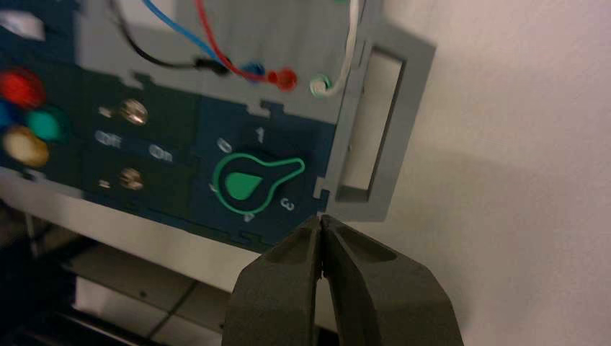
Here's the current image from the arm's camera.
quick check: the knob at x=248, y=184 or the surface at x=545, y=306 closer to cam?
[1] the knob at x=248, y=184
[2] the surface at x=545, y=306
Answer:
[1]
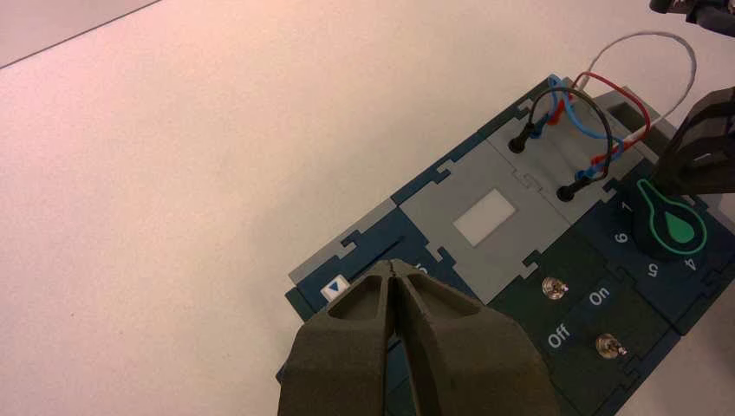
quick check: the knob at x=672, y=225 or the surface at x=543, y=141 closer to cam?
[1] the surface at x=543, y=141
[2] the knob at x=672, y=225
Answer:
[2]
